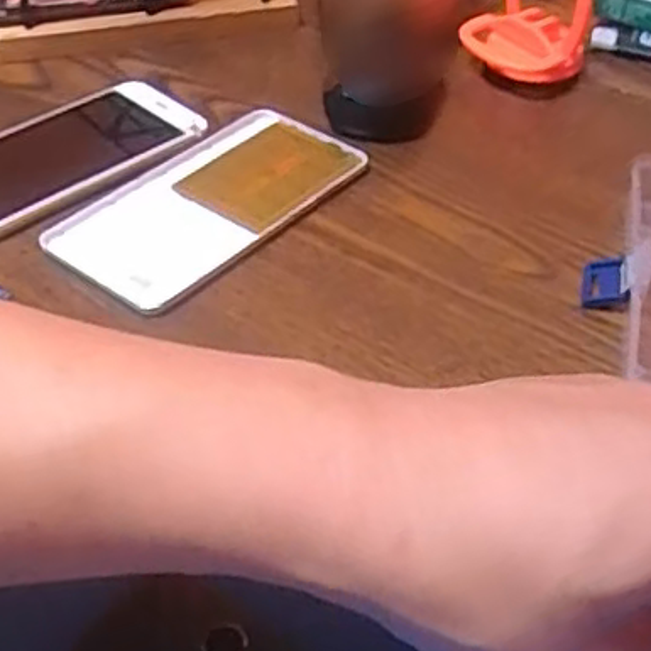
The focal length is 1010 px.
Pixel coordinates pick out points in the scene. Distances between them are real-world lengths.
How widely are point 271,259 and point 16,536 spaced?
0.748 feet

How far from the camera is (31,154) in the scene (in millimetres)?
527

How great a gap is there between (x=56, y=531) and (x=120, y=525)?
1.4cm

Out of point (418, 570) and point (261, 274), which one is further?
point (261, 274)

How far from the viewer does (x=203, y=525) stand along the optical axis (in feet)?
0.736

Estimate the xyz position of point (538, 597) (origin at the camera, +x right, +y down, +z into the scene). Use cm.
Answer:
(4.8, 6.1, 22.5)

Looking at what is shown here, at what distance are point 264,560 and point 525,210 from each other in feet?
0.917

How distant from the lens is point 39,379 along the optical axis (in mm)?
223

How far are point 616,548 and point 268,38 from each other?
0.437m

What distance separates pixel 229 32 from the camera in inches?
23.10

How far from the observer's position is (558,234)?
0.452 metres

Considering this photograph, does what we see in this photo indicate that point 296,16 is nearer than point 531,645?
No

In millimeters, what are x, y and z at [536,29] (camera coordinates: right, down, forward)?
(113, -159, 531)

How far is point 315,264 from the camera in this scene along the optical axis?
0.435 metres

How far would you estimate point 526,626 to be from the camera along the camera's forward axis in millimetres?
229

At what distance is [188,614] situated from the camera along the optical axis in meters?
0.298

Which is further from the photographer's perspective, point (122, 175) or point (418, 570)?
point (122, 175)

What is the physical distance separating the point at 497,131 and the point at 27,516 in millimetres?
362

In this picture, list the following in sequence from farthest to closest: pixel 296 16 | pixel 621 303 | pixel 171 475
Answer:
pixel 296 16 > pixel 621 303 > pixel 171 475

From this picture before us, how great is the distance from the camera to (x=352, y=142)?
50.5cm

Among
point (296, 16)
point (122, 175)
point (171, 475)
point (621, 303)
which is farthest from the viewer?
point (296, 16)

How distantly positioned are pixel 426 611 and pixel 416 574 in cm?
1.0

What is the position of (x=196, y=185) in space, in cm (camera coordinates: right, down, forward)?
(-6.0, -6.5, 46.9)
